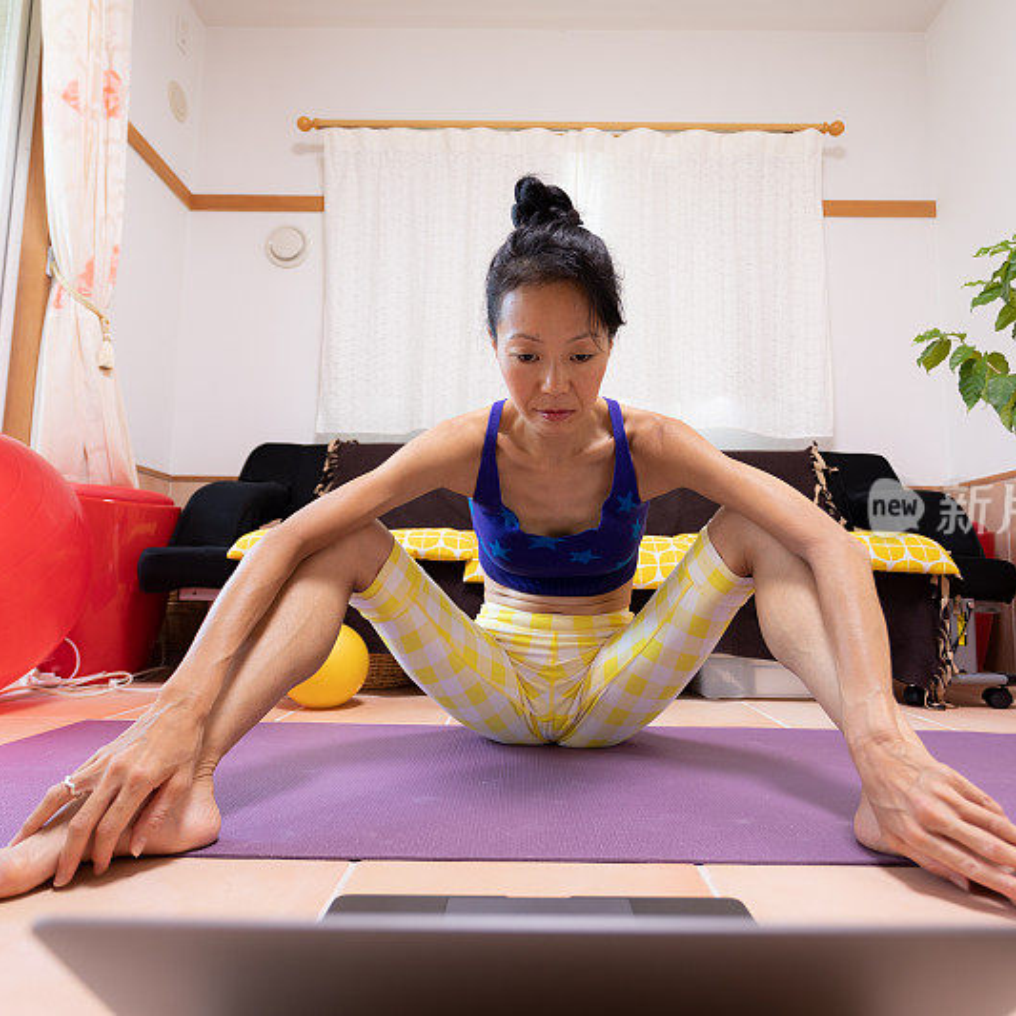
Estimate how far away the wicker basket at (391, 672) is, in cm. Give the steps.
Endpoints: (362, 688), (414, 688)
Physical size: about 17.7 cm
Size in the image = 414 - 362 = 52 px
Focal length: about 800 px
Distance from the camera = focal length * physical size / size in the image = 800 * 17.7 / 52 = 272.3 cm
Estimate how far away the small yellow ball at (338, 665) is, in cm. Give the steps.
Endpoints: (360, 635), (302, 708)
Physical size: about 25.9 cm
Size in the image = sqrt((360 - 302)^2 + (708 - 635)^2) = 93 px
Distance from the camera = focal length * physical size / size in the image = 800 * 25.9 / 93 = 222.8 cm
